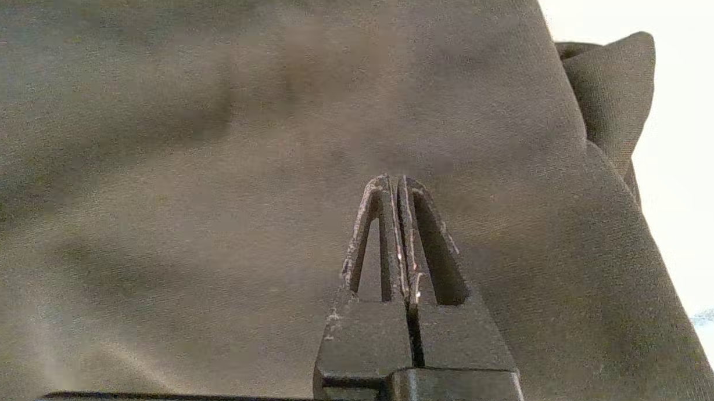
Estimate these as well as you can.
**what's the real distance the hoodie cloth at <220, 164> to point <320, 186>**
about 4.0 cm

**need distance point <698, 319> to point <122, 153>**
about 31.4 cm

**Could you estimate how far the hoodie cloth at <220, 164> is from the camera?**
about 14.7 cm

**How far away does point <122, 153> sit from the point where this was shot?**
about 14.4 cm

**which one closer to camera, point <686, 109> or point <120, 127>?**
point <120, 127>

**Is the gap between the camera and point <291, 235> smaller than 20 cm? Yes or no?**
yes

